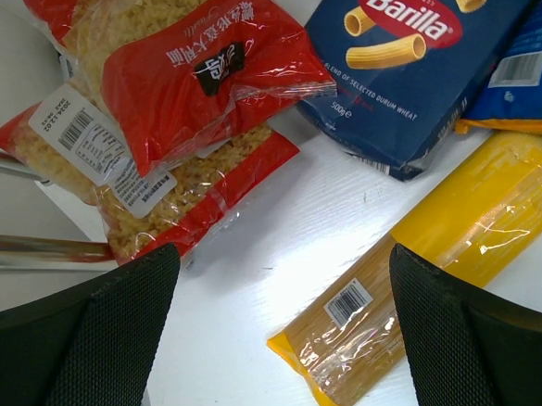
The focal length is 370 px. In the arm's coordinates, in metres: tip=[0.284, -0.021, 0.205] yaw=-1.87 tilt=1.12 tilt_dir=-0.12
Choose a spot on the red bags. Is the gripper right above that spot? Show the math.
Red bags: pixel (176, 84)
Going straight down, the gripper lands at: (358, 267)
Gap right in the image ≈ -0.092 m
Gap up in the image ≈ 0.112 m
Image right, in the arm's axes = (cos(yaw), sin(yaw)) = (cos(-1.87), sin(-1.87)) = (-0.295, -0.956)
Image up, in the arm's axes = (-sin(yaw), cos(yaw)) = (0.956, -0.295)
Move = gap right · image right + gap up · image up = -0.092 · (-0.295, -0.956) + 0.112 · (0.956, -0.295) = (0.134, 0.055) m
New position = tip + move = (0.284, -0.021) + (0.134, 0.055) = (0.418, 0.034) m
Length of the move = √(0.134² + 0.055²) = 0.145 m
Lined up (within 0.02 m)? 0.145 ≥ 0.02, so no
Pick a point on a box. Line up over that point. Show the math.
Box: pixel (417, 56)
Going straight down, the gripper lands at: (358, 267)
Gap right in the image ≈ 0.058 m
Gap up in the image ≈ 0.153 m
Image right, in the arm's axes = (cos(yaw), sin(yaw)) = (cos(-1.87), sin(-1.87)) = (-0.295, -0.956)
Image up, in the arm's axes = (-sin(yaw), cos(yaw)) = (0.956, -0.295)
Move = gap right · image right + gap up · image up = 0.058 · (-0.295, -0.956) + 0.153 · (0.956, -0.295) = (0.129, -0.101) m
New position = tip + move = (0.284, -0.021) + (0.129, -0.101) = (0.413, -0.122) m
Length of the move = √(0.129² + (-0.101)²) = 0.164 m
Lined up before the move (within 0.02 m)? 0.164 ≥ 0.02, so no
